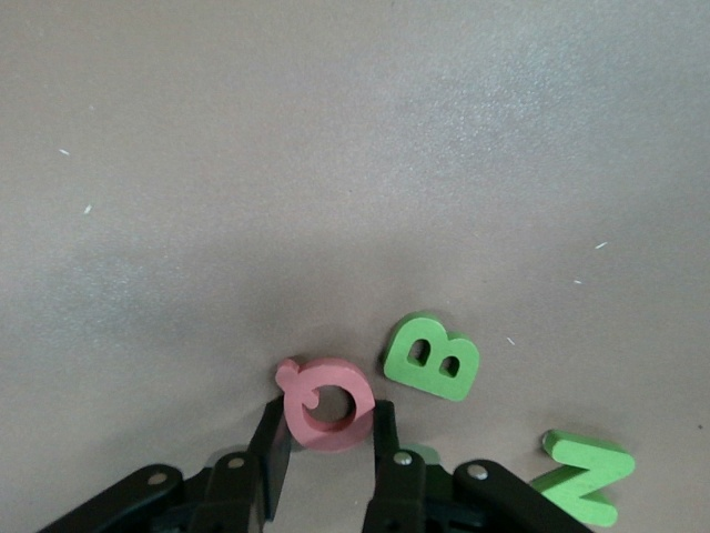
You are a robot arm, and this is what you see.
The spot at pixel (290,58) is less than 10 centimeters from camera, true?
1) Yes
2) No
2) No
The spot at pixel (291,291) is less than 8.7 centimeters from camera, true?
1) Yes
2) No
2) No
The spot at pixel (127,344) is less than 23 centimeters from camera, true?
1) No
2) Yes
2) Yes
